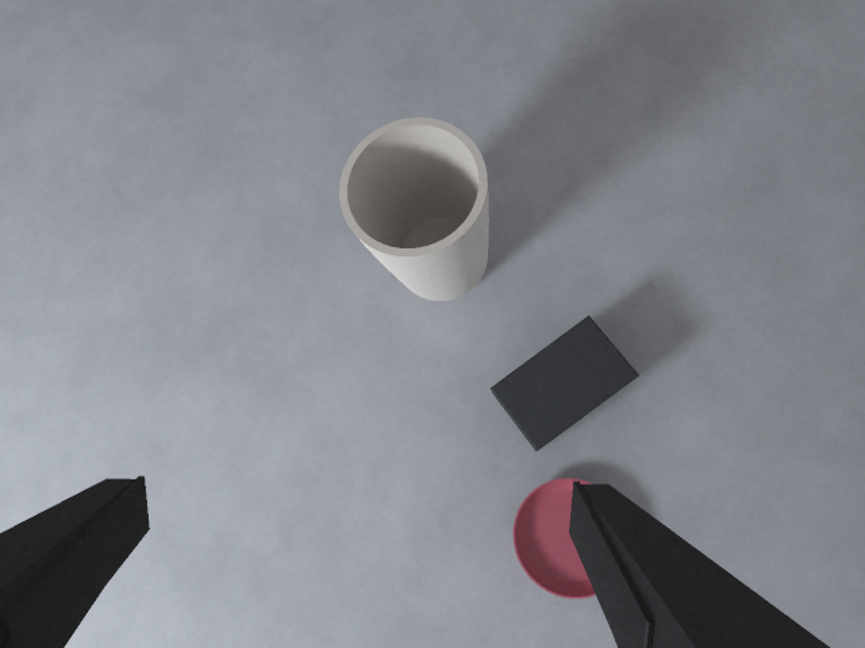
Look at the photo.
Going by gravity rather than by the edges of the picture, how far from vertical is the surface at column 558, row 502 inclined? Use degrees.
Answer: ~90 deg
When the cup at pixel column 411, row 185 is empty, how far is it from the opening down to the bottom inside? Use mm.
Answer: ~115 mm
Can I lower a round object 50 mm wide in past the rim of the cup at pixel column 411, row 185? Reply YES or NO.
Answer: YES
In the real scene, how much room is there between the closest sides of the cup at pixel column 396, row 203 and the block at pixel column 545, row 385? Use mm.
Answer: ~67 mm
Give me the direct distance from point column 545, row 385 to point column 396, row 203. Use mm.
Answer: ~157 mm
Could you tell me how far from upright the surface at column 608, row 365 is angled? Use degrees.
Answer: ~90 deg
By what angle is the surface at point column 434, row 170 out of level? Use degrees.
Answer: ~87 deg
